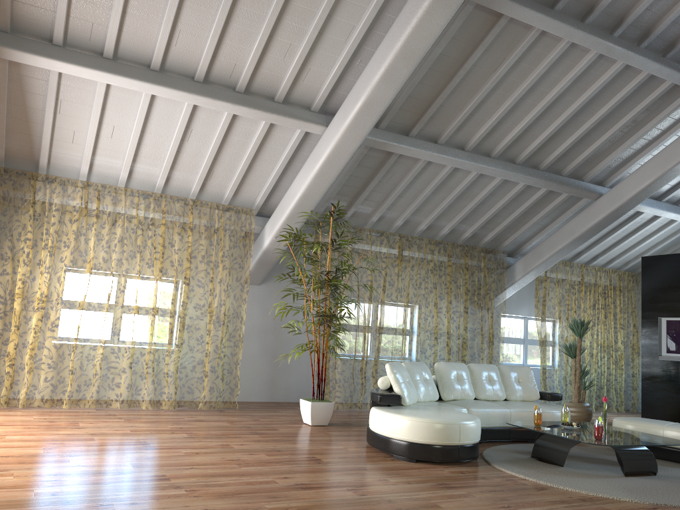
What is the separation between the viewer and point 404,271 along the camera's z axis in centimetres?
1376

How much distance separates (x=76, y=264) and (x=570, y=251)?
949 cm

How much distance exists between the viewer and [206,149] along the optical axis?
6.83 meters

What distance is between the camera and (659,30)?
619 centimetres

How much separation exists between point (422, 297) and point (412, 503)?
388 inches

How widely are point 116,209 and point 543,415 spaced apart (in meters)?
10.8

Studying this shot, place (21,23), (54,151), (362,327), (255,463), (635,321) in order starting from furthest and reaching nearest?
1. (635,321)
2. (362,327)
3. (54,151)
4. (21,23)
5. (255,463)

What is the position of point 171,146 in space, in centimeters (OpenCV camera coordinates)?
(-189, -122, 661)

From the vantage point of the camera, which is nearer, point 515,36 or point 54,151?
point 515,36

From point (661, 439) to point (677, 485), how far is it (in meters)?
0.50

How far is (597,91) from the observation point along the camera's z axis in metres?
6.84

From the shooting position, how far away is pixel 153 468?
4.12 meters

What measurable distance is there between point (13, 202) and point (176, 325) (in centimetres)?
519

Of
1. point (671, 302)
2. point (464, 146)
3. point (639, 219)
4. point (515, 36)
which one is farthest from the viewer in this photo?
point (639, 219)

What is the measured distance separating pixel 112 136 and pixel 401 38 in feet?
10.9

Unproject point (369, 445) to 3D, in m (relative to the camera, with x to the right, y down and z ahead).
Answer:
(0.28, 1.80, 5.57)

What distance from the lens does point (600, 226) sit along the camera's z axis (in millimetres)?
8493

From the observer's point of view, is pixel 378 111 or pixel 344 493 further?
pixel 378 111

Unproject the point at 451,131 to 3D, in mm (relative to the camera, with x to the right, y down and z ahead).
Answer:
(1336, -1479, 7072)

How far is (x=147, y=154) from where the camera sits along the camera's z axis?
6.75 metres

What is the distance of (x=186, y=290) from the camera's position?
19264mm

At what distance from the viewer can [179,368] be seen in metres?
12.3

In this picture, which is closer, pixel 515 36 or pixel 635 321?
pixel 515 36
